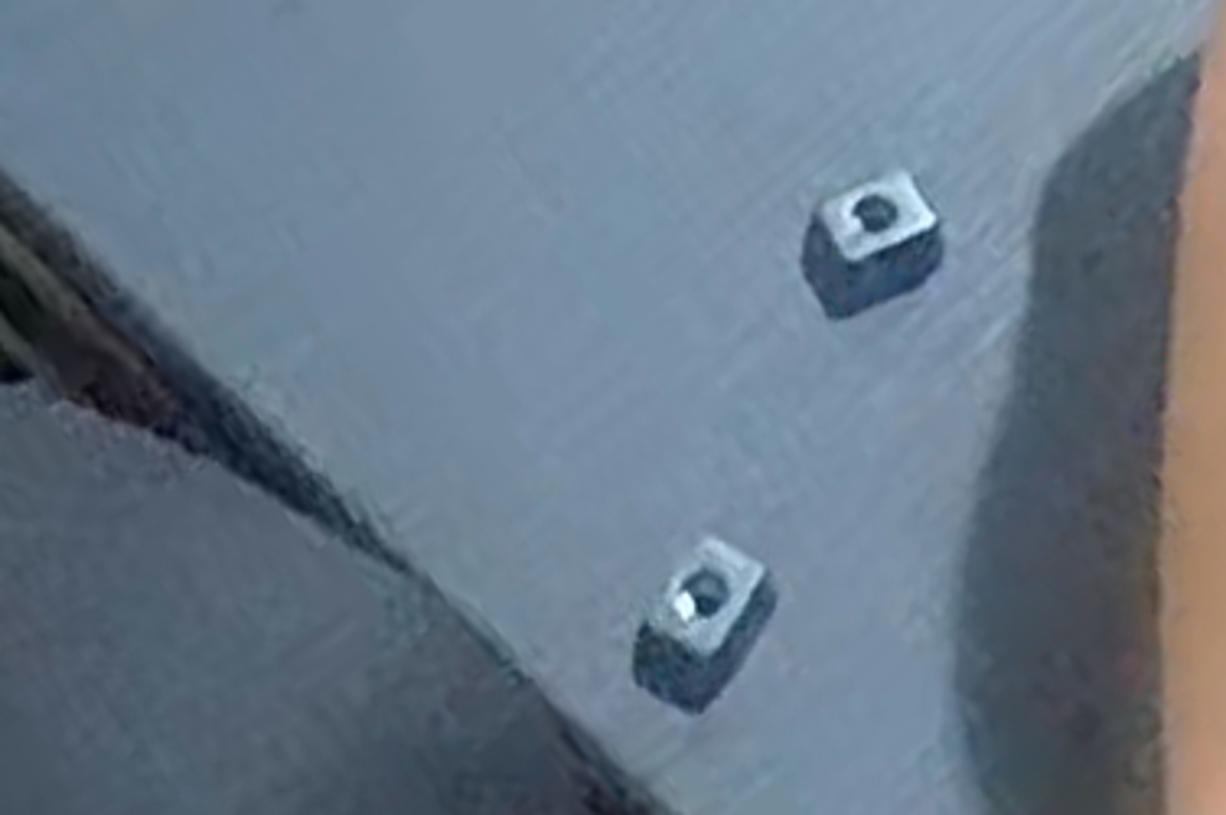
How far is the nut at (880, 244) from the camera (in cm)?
44.1
